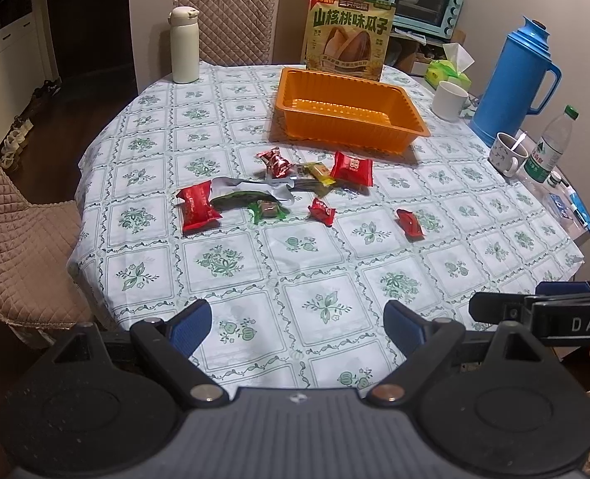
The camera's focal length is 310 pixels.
the point at (266, 50) depth = 120.8 cm
range to the point at (89, 213) = 37.5 cm
the point at (222, 325) vs the point at (281, 174) closest = the point at (222, 325)
farther of the point at (57, 122) and the point at (394, 386) = the point at (57, 122)
the point at (293, 178) depth value = 43.6 cm
